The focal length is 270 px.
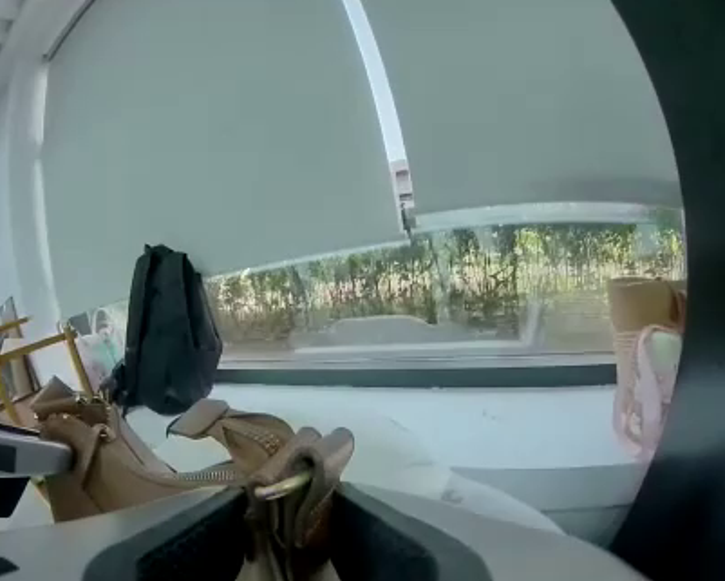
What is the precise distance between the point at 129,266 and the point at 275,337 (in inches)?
23.91

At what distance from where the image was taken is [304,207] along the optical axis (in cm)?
65.6

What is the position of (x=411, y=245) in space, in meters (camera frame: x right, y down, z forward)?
(0.126, -0.117, 0.732)

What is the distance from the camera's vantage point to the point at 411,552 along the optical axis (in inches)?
1.97

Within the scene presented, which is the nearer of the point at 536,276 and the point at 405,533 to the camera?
the point at 405,533

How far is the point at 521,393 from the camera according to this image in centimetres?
60.4

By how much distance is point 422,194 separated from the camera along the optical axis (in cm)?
56.7

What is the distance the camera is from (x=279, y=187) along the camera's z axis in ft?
2.159

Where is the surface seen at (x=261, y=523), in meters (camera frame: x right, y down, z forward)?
(-0.031, 0.080, 0.068)

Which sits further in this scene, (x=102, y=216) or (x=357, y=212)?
(x=102, y=216)

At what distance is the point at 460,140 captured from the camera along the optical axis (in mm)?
541

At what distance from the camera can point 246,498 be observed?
0.071m

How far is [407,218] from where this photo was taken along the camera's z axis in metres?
0.618

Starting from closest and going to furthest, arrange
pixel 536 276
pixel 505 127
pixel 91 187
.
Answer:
1. pixel 505 127
2. pixel 536 276
3. pixel 91 187

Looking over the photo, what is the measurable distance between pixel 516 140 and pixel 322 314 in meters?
0.634

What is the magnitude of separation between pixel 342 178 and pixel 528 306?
1.889ft

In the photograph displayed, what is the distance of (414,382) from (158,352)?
703mm

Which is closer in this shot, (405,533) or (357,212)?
(405,533)

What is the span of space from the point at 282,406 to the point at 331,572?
0.627 metres

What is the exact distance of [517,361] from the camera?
2.176 feet

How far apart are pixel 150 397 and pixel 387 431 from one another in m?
0.672

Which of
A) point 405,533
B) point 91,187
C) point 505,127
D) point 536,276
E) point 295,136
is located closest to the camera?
point 405,533

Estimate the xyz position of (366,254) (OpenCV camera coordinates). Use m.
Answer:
(0.011, -0.098, 0.760)
